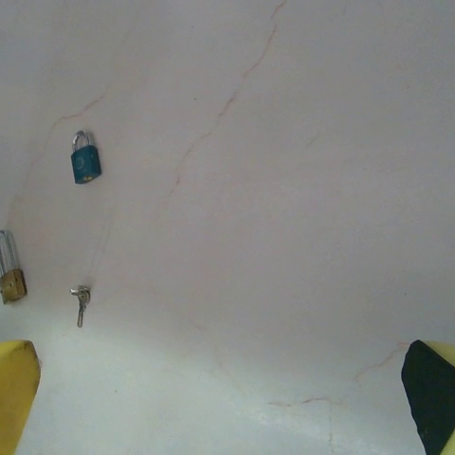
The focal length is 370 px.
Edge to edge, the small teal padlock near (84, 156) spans 0.02 meters.
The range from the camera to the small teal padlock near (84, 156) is 0.30 meters.
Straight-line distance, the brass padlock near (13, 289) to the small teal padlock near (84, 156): 0.16 meters.
